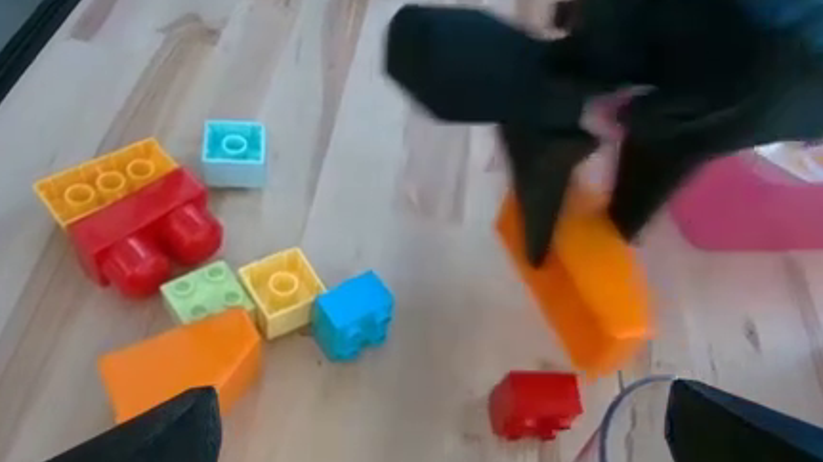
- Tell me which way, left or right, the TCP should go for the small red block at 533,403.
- I'm going with right.
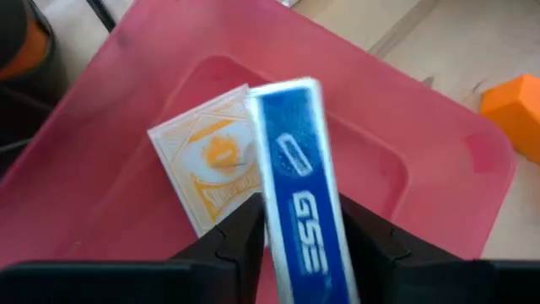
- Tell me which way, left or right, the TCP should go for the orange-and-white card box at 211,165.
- I'm going with left.
